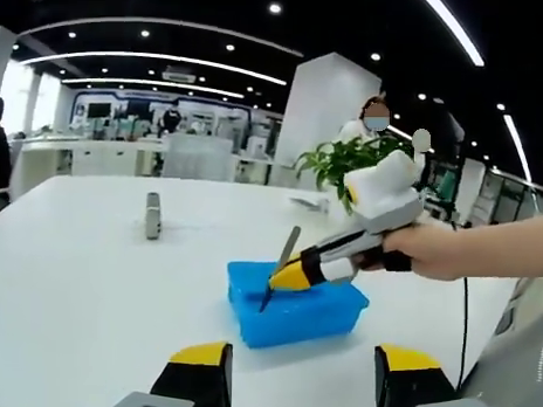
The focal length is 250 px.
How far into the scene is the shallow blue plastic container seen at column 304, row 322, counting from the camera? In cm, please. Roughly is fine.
26
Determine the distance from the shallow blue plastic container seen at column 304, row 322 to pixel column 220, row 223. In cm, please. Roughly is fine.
42
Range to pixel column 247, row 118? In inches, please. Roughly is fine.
195
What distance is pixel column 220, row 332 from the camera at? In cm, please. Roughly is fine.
26
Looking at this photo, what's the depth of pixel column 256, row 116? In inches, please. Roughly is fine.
195
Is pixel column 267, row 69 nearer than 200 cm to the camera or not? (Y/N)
N
